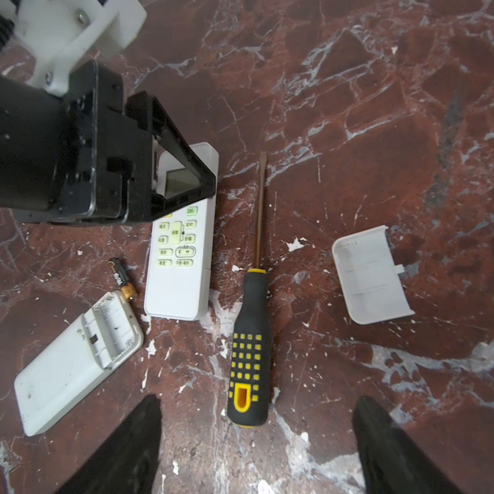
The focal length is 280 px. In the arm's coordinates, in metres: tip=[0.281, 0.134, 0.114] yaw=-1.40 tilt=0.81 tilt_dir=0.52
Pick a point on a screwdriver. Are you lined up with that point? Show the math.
Screwdriver: at (251, 347)
Where the gripper would land if lowered straight down: (304, 371)
Offset right in the image ≈ -0.029 m
Offset up in the image ≈ 0.016 m
Image right, in the arm's axes = (cos(yaw), sin(yaw)) = (cos(-1.40), sin(-1.40)) = (0.170, -0.985)
Image up, in the arm's axes = (-sin(yaw), cos(yaw)) = (0.985, 0.170)
Move = offset right * image right + offset up * image up = -0.029 * (0.170, -0.985) + 0.016 * (0.985, 0.170) = (0.011, 0.031) m
New position = tip + move = (0.281, 0.134) + (0.011, 0.031) = (0.292, 0.165) m
Length of the move = sqrt(0.011^2 + 0.031^2) = 0.033 m
Lined up (within 0.02 m)? 0.033 >= 0.02, so no
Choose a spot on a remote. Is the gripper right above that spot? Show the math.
Remote: at (182, 232)
Where the gripper would land if lowered straight down: (304, 371)
Offset right in the image ≈ -0.088 m
Offset up in the image ≈ 0.097 m
Image right, in the arm's axes = (cos(yaw), sin(yaw)) = (cos(-1.40), sin(-1.40)) = (0.170, -0.985)
Image up, in the arm's axes = (-sin(yaw), cos(yaw)) = (0.985, 0.170)
Move = offset right * image right + offset up * image up = -0.088 * (0.170, -0.985) + 0.097 * (0.985, 0.170) = (0.081, 0.103) m
New position = tip + move = (0.281, 0.134) + (0.081, 0.103) = (0.362, 0.237) m
Length of the move = sqrt(0.081^2 + 0.103^2) = 0.131 m
Lined up (within 0.02 m)? 0.131 >= 0.02, so no
